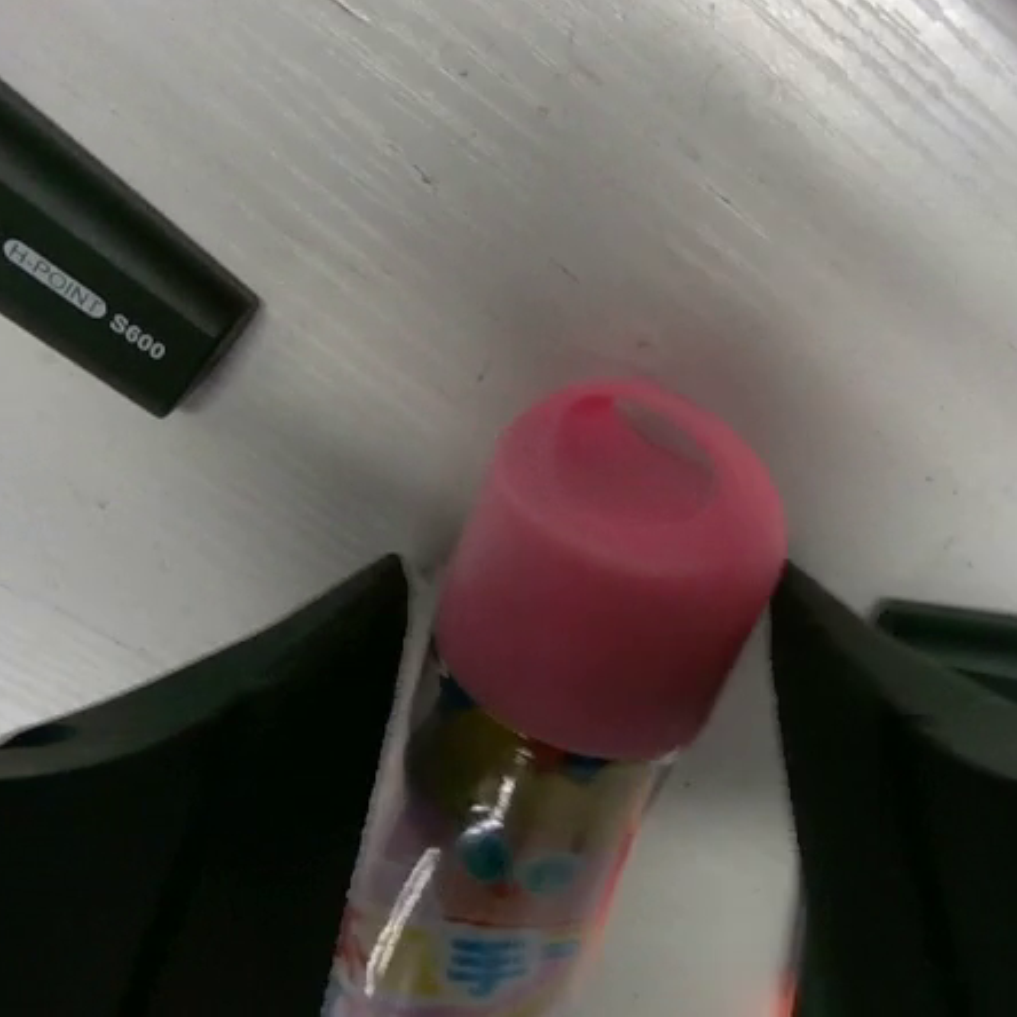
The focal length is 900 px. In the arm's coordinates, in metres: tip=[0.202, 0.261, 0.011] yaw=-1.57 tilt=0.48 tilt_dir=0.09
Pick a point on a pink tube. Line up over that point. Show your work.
Pink tube: pixel (612, 560)
Spot straight below the gripper: (585, 580)
Offset right in the image ≈ 0.006 m
Offset up in the image ≈ 0.021 m
Image right, in the arm's axes = (cos(yaw), sin(yaw)) = (cos(-1.57), sin(-1.57)) = (0.001, -1.000)
Image up, in the arm's axes = (-sin(yaw), cos(yaw)) = (1.000, 0.001)
Move = offset right × image right + offset up × image up = 0.006 × (0.001, -1.000) + 0.021 × (1.000, 0.001) = (0.021, -0.006) m
Target = tip + move = (0.202, 0.261) + (0.021, -0.006) = (0.223, 0.255) m
Length of the move = √(0.021² + (-0.006)²) = 0.022 m
Lined up before moving (within 0.02 m)? 0.022 ≥ 0.02, so no
